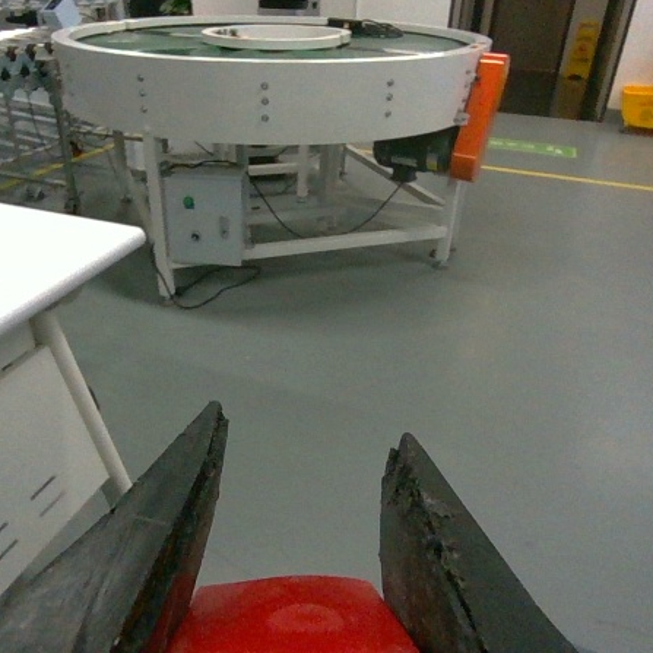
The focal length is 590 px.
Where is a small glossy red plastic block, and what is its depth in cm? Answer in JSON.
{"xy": [298, 612], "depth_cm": 7.2}
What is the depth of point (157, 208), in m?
1.890
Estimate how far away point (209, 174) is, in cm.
184.5
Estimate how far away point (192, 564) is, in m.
0.079
